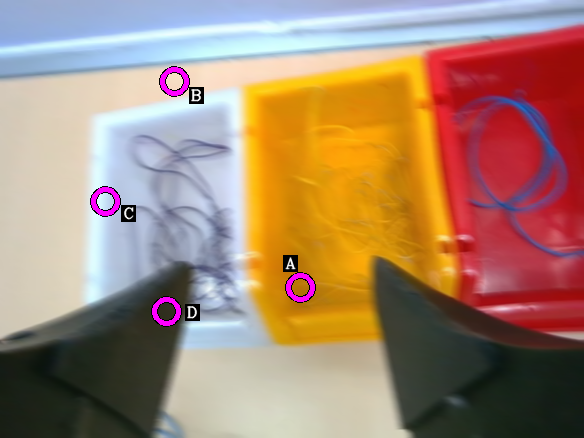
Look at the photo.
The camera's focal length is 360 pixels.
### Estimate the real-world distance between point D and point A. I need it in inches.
6.6

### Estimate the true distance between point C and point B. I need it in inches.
6.3

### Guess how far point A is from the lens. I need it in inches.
10.9

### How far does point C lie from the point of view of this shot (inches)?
10.0

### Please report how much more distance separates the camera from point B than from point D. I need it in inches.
9.3

